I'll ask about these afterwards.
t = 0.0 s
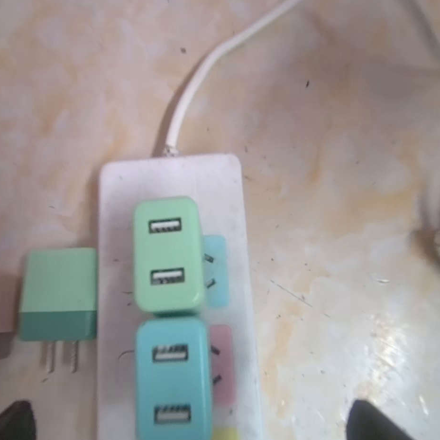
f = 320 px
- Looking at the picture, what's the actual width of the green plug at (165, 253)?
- The green plug at (165, 253) is approximately 26 millimetres in width.
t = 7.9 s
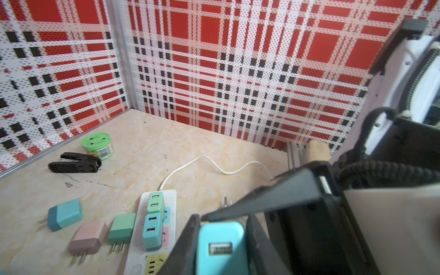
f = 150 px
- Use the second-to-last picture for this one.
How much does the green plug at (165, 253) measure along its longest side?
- The overall length of the green plug at (165, 253) works out to 40 millimetres.
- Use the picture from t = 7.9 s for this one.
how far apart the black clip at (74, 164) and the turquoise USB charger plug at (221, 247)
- The segment joining the black clip at (74, 164) and the turquoise USB charger plug at (221, 247) has a length of 501 millimetres.
